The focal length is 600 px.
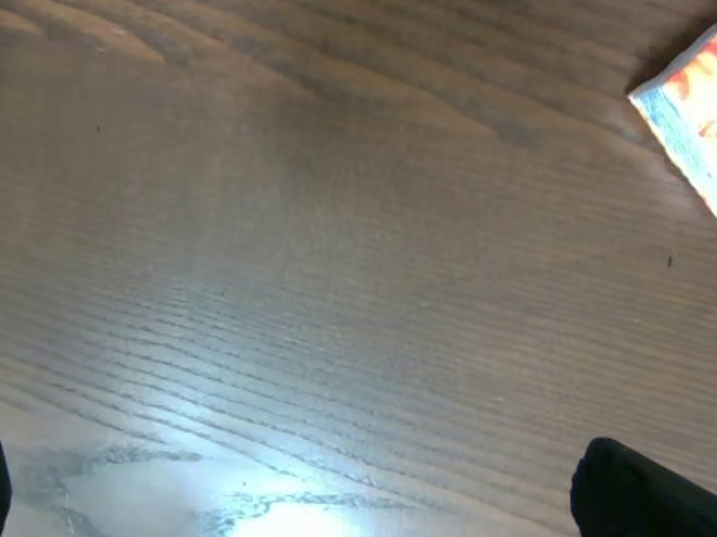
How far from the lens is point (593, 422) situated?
0.309 m

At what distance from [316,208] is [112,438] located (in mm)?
154

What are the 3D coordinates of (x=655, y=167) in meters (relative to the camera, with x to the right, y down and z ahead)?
(0.140, -0.048, 0.301)

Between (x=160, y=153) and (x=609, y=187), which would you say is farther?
(x=609, y=187)

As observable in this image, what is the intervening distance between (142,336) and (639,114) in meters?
0.262

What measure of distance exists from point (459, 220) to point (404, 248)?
0.029m

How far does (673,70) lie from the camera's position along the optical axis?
0.273m

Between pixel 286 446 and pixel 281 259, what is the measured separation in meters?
0.094

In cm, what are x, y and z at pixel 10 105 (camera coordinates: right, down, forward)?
(-16.8, -7.9, 26.8)

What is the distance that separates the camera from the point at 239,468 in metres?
0.295

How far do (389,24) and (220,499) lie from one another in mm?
247

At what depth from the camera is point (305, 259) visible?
0.289 m

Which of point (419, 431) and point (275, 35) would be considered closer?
point (275, 35)

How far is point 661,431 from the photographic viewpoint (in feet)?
1.026

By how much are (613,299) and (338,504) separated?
0.169 metres

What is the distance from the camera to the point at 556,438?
1.012ft

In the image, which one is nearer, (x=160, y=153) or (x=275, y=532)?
(x=160, y=153)

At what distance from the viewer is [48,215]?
275 millimetres

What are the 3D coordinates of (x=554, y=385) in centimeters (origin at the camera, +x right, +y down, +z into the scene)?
(9.5, 5.8, 30.6)

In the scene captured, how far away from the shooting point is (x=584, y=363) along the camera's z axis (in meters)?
0.306

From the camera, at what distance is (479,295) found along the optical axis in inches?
11.75
